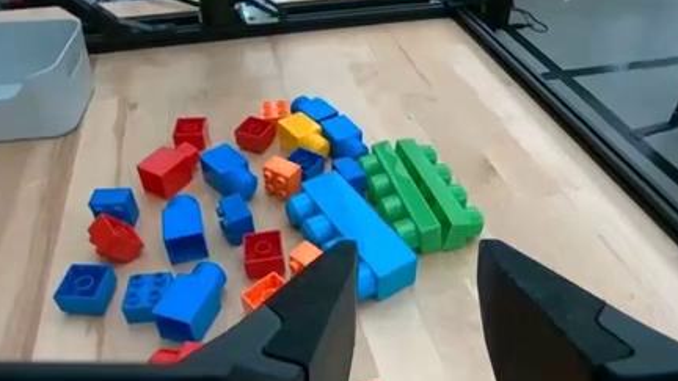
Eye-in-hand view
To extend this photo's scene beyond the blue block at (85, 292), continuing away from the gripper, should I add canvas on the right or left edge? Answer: Left.
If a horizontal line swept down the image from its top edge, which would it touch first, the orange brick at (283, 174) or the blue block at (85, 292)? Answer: The orange brick.
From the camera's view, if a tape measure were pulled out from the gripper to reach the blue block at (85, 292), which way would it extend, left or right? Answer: Left.
